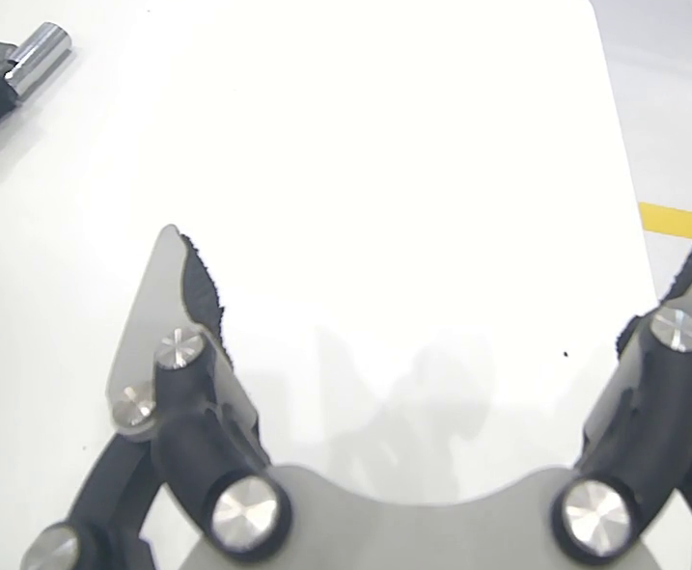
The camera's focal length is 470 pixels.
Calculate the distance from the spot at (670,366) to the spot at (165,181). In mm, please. Close to 244 mm.
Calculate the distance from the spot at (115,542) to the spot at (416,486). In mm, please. Close to 134 mm.
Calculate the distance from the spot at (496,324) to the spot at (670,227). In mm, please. Close to 1254 mm.
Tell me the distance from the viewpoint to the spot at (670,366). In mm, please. The camera is 69 mm from the spot at (670,366).
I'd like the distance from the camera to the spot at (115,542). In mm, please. I'd say 86 mm.
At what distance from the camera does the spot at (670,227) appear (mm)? About 1150 mm.
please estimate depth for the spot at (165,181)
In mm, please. 253 mm from the camera.
